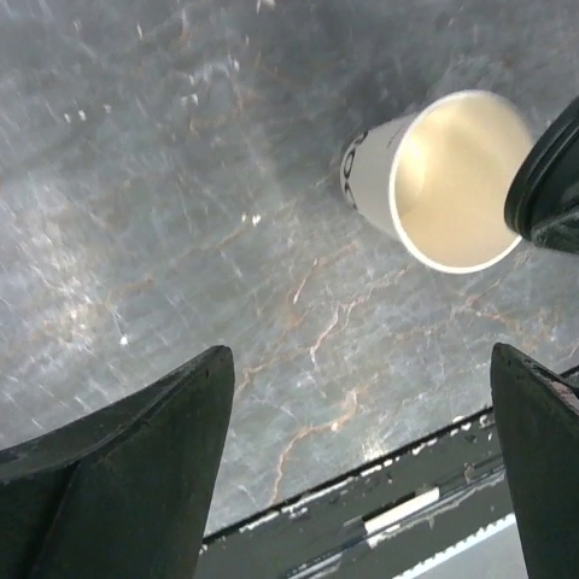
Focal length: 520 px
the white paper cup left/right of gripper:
Right
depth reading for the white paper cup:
0.336m
